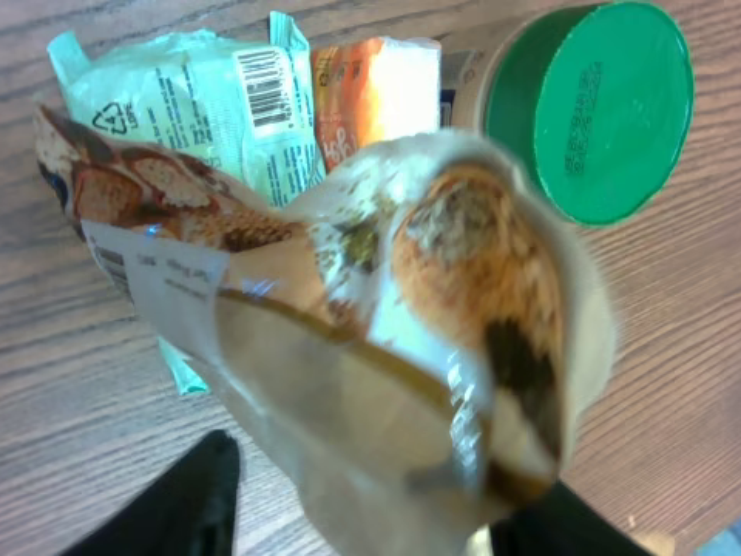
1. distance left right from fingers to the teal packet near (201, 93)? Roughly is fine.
That's 5 centimeters left.
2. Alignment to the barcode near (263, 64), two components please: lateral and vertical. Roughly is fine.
Needs 3 centimeters left and 7 centimeters up to point at the barcode near (263, 64).
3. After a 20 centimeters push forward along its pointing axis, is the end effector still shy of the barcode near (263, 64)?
no
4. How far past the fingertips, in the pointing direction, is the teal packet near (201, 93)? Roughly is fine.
Something like 8 centimeters.
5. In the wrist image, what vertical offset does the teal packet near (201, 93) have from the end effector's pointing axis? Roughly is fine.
Looks like 6 centimeters up.
